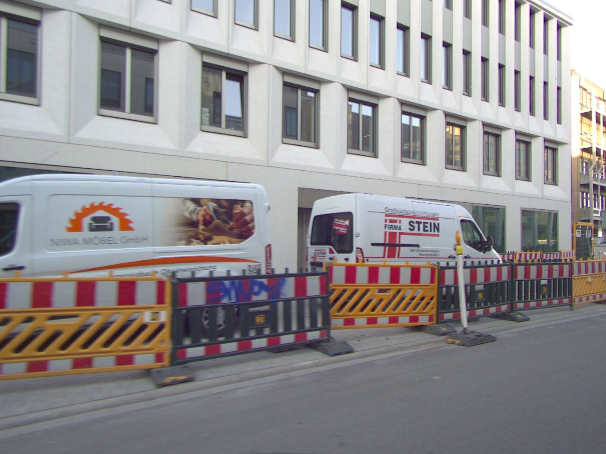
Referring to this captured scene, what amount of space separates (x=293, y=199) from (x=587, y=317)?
7.55 metres

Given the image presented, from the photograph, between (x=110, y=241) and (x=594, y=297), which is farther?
(x=594, y=297)

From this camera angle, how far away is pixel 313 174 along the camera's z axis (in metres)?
12.1

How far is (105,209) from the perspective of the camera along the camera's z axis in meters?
5.11

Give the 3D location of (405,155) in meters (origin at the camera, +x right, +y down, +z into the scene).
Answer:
(3.96, -2.67, 14.79)

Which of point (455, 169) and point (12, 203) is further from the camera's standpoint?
point (455, 169)

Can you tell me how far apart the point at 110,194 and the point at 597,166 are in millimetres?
60765

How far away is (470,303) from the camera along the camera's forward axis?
22.0 feet

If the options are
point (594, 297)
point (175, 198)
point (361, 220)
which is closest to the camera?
point (175, 198)

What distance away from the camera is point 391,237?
8.00 m

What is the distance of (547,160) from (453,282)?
1848 cm

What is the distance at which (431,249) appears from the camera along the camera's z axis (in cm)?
864

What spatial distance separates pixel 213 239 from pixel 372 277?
257 centimetres

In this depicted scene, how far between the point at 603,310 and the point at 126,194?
9.60m

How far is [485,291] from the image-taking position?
6.97 meters

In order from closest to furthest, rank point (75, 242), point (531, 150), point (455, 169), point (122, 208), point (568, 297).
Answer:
1. point (75, 242)
2. point (122, 208)
3. point (568, 297)
4. point (455, 169)
5. point (531, 150)

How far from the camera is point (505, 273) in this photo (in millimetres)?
7371

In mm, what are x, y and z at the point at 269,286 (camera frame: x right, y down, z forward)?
(-429, 727, 4683)

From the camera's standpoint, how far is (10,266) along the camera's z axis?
440 cm

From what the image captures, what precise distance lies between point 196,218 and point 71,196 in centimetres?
170

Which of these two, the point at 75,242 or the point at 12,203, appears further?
the point at 75,242

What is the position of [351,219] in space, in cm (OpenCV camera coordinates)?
(99, -15, 767)

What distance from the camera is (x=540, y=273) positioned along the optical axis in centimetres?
798
